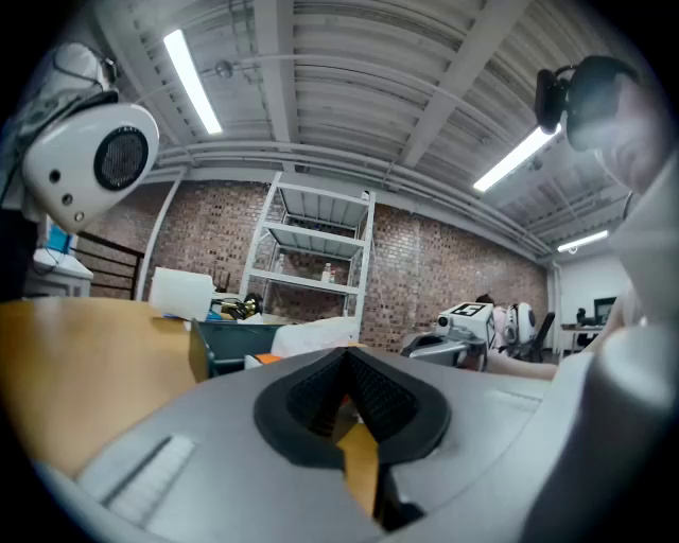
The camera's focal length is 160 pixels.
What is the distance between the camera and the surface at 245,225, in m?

1.878 metres

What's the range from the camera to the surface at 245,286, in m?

1.143 metres

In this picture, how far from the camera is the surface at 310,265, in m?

1.933 metres

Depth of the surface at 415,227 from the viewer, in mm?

2215 millimetres

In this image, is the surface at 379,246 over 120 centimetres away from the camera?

yep

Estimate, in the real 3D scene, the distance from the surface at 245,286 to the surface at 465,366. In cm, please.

134.2 centimetres

